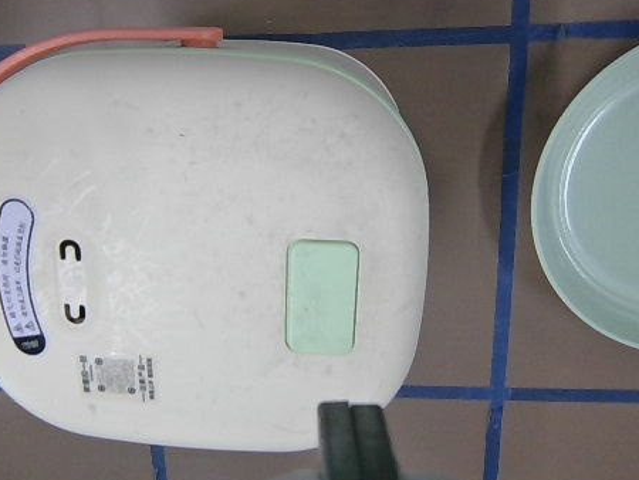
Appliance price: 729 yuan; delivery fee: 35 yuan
<question>Camera distance of the point at (455, 97)?</question>
<answer>39.7 centimetres</answer>
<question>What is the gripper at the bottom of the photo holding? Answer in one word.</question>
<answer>Nothing</answer>
<question>How far away from the viewer does the point at (56, 176) sit?</question>
<answer>23.3 centimetres</answer>
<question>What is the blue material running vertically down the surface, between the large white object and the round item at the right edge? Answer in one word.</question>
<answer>Tape</answer>
<question>When you look at this picture and think about how far things are from the camera, which would you say is nearer, the point at (526, 199) or the point at (250, 318)?</question>
<answer>the point at (250, 318)</answer>
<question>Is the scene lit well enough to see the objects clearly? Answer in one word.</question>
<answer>Yes</answer>
<question>Tell me the distance from the viewpoint to the button @ (323, 294).</question>
<answer>24.2 centimetres</answer>
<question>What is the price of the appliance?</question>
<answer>The appliance costs 729 yuan.</answer>
